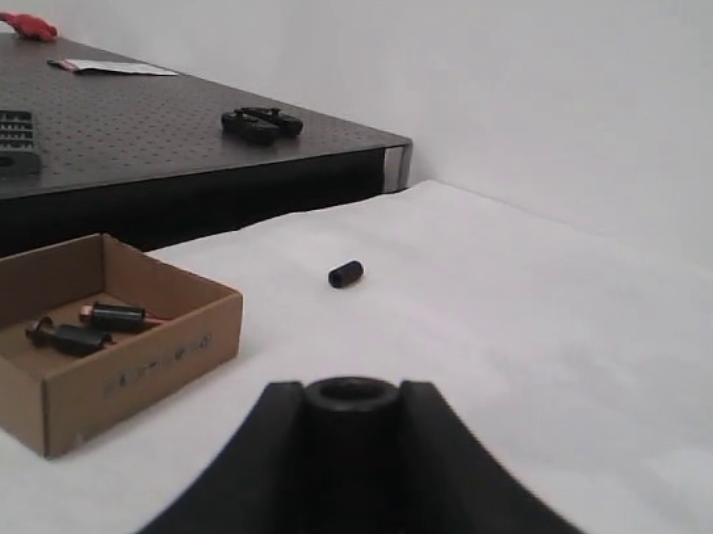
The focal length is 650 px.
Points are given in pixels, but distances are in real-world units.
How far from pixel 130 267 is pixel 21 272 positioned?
7.4 cm

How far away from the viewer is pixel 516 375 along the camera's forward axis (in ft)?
1.576

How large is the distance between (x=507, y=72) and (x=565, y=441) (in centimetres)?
56.5

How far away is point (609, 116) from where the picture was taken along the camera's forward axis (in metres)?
0.778

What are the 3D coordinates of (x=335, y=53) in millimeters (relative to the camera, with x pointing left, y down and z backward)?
(33, -337, -1014)

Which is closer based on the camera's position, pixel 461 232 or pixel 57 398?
pixel 57 398

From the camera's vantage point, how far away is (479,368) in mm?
484

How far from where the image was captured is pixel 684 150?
736 millimetres

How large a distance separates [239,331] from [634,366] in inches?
12.13

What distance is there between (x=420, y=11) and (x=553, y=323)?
0.529 metres

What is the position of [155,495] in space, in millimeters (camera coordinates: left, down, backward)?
(100, 114, -326)

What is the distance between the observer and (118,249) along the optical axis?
49.5 centimetres

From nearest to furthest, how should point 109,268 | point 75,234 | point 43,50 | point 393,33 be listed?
point 109,268 < point 75,234 < point 393,33 < point 43,50

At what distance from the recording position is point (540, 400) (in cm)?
45.4

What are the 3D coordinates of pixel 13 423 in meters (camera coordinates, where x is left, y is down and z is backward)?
(0.183, 0.084, -0.349)

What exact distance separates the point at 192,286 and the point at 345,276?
0.162m

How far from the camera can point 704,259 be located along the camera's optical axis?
29.49 inches

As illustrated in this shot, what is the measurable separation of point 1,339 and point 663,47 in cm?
70.7

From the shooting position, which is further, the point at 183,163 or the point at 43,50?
the point at 43,50

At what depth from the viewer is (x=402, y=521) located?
0.110 meters

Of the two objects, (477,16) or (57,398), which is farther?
(477,16)

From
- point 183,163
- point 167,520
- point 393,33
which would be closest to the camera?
point 167,520

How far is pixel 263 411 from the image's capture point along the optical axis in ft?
0.333
